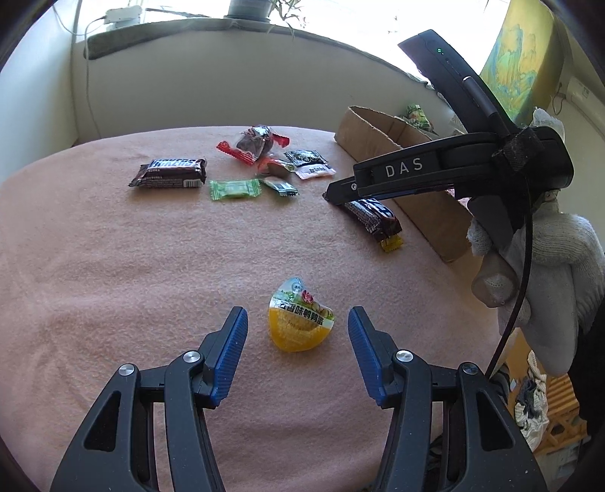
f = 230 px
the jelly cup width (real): 41 millimetres
